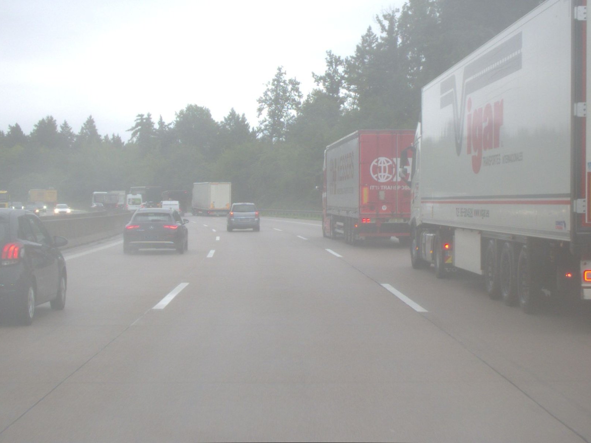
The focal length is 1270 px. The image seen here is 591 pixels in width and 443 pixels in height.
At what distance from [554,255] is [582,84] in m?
1.84

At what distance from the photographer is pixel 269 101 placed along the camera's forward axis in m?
41.3

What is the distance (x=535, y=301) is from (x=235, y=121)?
28.3 m

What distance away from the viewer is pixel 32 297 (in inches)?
546

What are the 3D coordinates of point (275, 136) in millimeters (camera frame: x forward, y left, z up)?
(41237, 655, 2764)

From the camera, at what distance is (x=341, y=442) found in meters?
8.15

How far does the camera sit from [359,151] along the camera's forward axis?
41411 mm

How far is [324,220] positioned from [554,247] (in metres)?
28.0

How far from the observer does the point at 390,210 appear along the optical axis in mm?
41195

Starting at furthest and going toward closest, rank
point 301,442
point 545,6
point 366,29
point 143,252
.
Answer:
point 366,29 > point 143,252 > point 545,6 > point 301,442

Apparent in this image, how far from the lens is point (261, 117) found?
136 feet

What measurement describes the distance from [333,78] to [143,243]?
30.0ft

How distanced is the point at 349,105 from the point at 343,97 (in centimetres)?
36

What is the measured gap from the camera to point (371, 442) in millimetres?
8243

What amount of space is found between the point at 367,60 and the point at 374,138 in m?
2.54

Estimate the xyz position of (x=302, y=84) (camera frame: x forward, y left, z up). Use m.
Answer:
(41.20, -0.24, 4.42)

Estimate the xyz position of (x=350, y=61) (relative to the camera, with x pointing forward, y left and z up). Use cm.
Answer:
(4106, -179, 515)

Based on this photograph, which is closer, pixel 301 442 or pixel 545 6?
pixel 301 442

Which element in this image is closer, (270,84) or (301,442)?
(301,442)

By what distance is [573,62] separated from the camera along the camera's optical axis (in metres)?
13.4

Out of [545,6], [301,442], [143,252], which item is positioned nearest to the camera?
[301,442]

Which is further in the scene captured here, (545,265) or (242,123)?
(242,123)

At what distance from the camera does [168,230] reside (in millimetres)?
36295
